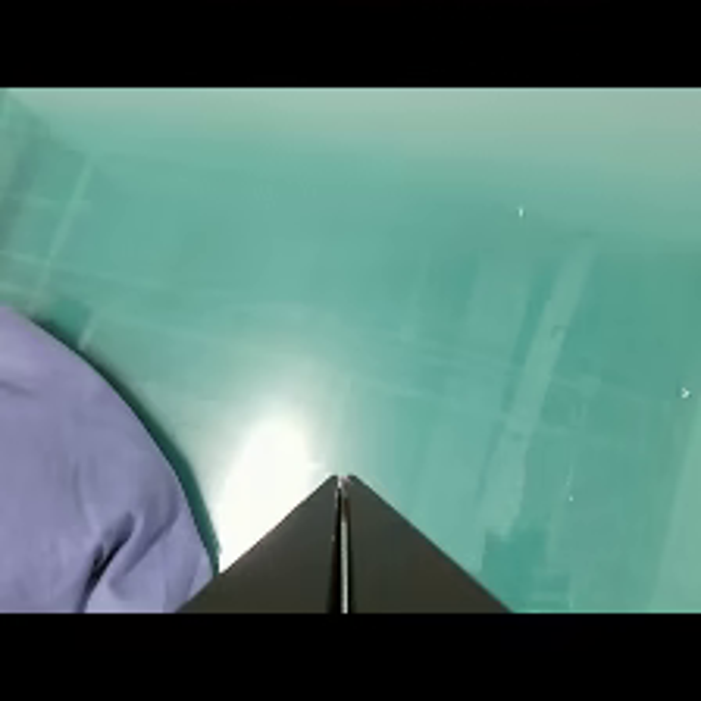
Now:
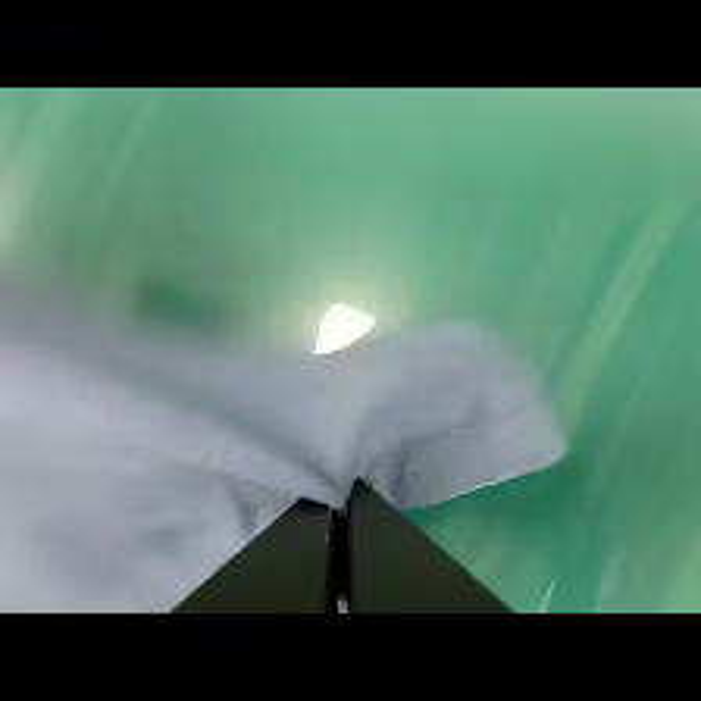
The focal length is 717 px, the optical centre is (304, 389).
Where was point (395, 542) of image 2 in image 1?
on the gripper
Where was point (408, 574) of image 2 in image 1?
on the gripper
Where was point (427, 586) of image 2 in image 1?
on the gripper
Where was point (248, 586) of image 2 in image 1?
on the gripper
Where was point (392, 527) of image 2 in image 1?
on the gripper
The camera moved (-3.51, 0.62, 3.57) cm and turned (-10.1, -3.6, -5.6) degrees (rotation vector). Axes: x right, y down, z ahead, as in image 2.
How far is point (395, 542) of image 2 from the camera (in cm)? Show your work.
Match in image 1: it moves with the camera, so can't triangulate
Depth by eye: about 12.8 cm
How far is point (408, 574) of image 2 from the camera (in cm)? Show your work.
Match in image 1: it moves with the camera, so can't triangulate
Depth by eye: about 11.4 cm
